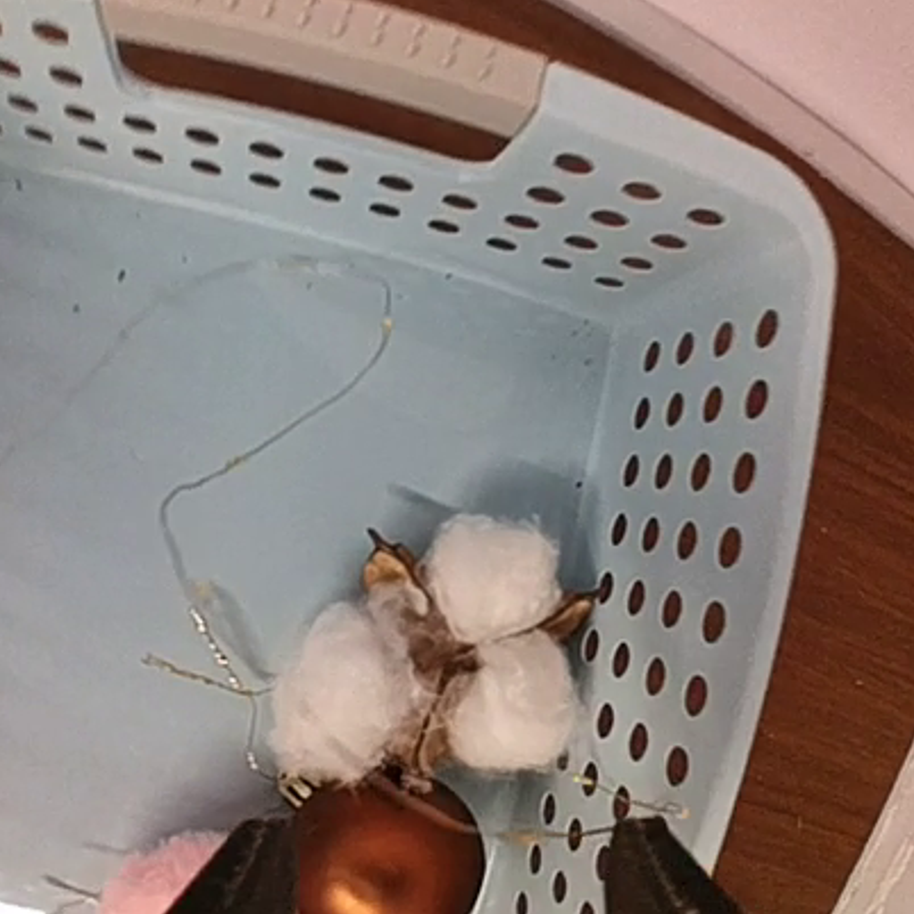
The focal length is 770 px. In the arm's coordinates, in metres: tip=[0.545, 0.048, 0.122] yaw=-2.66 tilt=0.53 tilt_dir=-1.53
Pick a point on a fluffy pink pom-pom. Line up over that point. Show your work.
Fluffy pink pom-pom: at (151, 876)
Spot straight below the gripper: (374, 724)
Offset right in the image ≈ -0.054 m
Offset up in the image ≈ -0.041 m
Image right, in the arm's axes = (cos(yaw), sin(yaw)) = (cos(-2.66), sin(-2.66)) = (-0.886, -0.463)
Image up, in the arm's axes = (-sin(yaw), cos(yaw)) = (0.463, -0.886)
Move = offset right · image right + offset up · image up = -0.054 · (-0.886, -0.463) + (-0.041) · (0.463, -0.886) = (0.029, 0.061) m
Target = tip + move = (0.545, 0.048) + (0.029, 0.061) = (0.574, 0.109) m
Distance to move = √(0.029² + 0.061²) = 0.068 m
Lined up to begin with (within 0.02 m)? 0.068 ≥ 0.02, so no
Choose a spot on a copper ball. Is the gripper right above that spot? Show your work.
Copper ball: at (394, 869)
Spot straight below the gripper: (374, 724)
Offset right in the image ≈ 0.003 m
Offset up in the image ≈ -0.034 m
Image right, in the arm's axes = (cos(yaw), sin(yaw)) = (cos(-2.66), sin(-2.66)) = (-0.886, -0.463)
Image up, in the arm's axes = (-sin(yaw), cos(yaw)) = (0.463, -0.886)
Move = offset right · image right + offset up · image up = 0.003 · (-0.886, -0.463) + (-0.034) · (0.463, -0.886) = (-0.018, 0.029) m
Target = tip + move = (0.545, 0.048) + (-0.018, 0.029) = (0.527, 0.077) m
Distance to move = √((-0.018)² + 0.029²) = 0.034 m
Lined up (within 0.02 m)? 0.034 ≥ 0.02, so no
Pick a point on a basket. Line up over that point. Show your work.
Basket: at (21, 278)
Spot straight below the gripper: (374, 724)
Offset right in the image ≈ -0.088 m
Offset up in the image ≈ 0.107 m
Image right, in the arm's axes = (cos(yaw), sin(yaw)) = (cos(-2.66), sin(-2.66)) = (-0.886, -0.463)
Image up, in the arm's axes = (-sin(yaw), cos(yaw)) = (0.463, -0.886)
Move = offset right · image right + offset up · image up = -0.088 · (-0.886, -0.463) + 0.107 · (0.463, -0.886) = (0.128, -0.054) m
Target = tip + move = (0.545, 0.048) + (0.128, -0.054) = (0.673, -0.006) m
Distance to move = √(0.128² + (-0.054)²) = 0.139 m
Lined up to begin with (within 0.02 m)? 0.139 ≥ 0.02, so no
